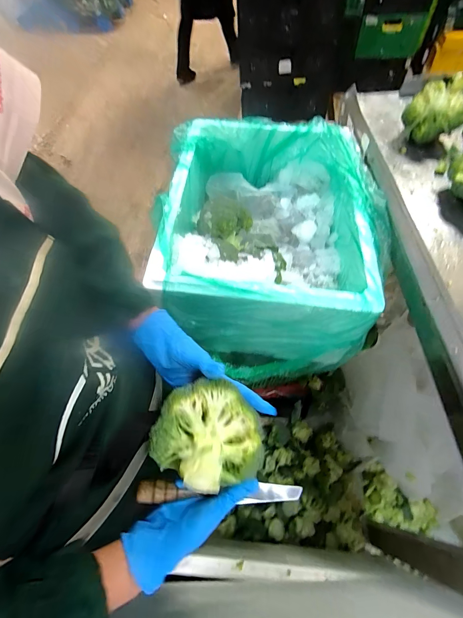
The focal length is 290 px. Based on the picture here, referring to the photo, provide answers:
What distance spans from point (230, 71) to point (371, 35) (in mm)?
1153

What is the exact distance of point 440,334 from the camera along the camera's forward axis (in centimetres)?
42.8

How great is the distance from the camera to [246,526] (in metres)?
0.80

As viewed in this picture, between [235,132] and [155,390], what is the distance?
2.218ft

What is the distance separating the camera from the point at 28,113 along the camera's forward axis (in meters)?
0.23

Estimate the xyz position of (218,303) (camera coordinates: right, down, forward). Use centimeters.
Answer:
(-2.2, -1.0, 52.0)

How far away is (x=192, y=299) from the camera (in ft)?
1.71

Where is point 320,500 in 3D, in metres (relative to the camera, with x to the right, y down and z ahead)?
(0.229, 0.491, 0.754)

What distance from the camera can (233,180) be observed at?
777 mm

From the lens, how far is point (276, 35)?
4.927ft

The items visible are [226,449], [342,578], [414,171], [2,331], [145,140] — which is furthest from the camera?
[145,140]

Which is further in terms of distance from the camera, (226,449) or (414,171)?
(414,171)

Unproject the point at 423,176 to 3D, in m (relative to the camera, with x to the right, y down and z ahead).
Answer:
(0.404, -0.279, 0.617)

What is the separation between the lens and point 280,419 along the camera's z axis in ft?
2.96

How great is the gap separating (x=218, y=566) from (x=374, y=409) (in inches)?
20.58

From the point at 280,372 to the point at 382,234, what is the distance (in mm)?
352

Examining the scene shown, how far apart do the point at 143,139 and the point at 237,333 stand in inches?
94.07

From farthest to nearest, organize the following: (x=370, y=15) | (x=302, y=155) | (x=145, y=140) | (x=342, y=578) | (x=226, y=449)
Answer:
(x=145, y=140)
(x=370, y=15)
(x=302, y=155)
(x=342, y=578)
(x=226, y=449)

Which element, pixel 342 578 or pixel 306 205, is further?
pixel 306 205

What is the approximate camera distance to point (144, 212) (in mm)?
1921

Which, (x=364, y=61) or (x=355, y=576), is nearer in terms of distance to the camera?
(x=355, y=576)

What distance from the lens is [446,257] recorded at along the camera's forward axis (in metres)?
0.50

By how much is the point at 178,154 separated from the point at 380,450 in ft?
3.07
